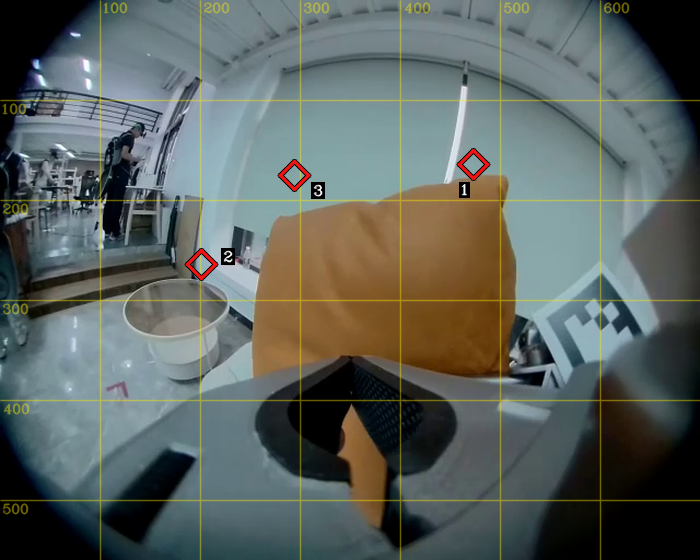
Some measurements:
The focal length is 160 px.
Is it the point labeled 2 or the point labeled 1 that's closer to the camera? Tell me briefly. The point labeled 1.
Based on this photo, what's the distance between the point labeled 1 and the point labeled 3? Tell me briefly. It comes to 125.1 cm.
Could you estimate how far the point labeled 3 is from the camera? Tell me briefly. Looks like 113.7 cm.
